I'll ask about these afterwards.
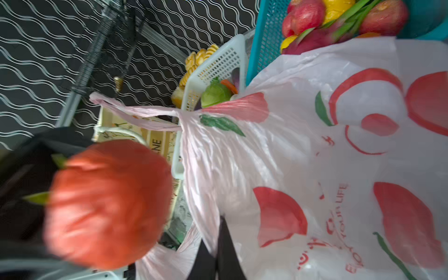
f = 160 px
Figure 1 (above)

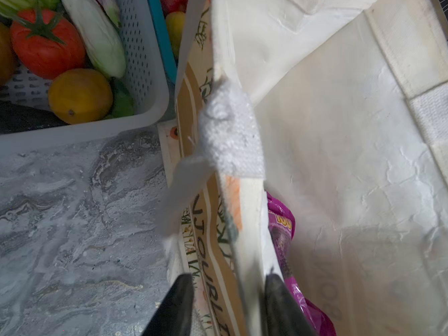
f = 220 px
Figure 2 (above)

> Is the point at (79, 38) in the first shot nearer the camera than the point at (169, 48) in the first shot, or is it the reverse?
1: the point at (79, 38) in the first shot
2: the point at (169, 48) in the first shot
1
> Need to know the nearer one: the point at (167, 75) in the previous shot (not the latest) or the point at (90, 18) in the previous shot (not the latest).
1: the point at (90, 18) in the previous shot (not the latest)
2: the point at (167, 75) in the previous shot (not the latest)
1
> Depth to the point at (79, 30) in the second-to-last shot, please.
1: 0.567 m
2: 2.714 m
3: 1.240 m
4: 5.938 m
1
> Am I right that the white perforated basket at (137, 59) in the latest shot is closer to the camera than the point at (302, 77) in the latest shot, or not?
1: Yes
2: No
2
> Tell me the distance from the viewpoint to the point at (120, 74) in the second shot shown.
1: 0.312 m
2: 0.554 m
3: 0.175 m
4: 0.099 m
1
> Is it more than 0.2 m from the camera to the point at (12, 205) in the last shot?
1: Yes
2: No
1
